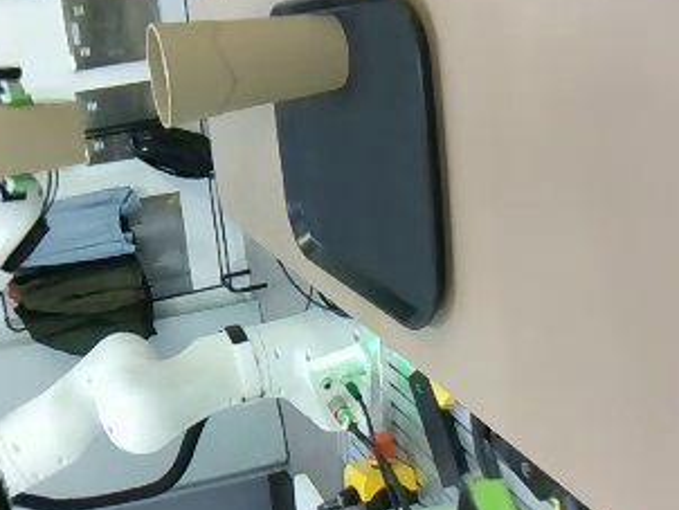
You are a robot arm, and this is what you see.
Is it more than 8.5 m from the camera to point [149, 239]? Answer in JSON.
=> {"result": false}
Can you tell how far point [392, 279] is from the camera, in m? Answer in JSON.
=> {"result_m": 0.67}
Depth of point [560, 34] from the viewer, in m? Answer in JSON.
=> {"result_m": 0.41}
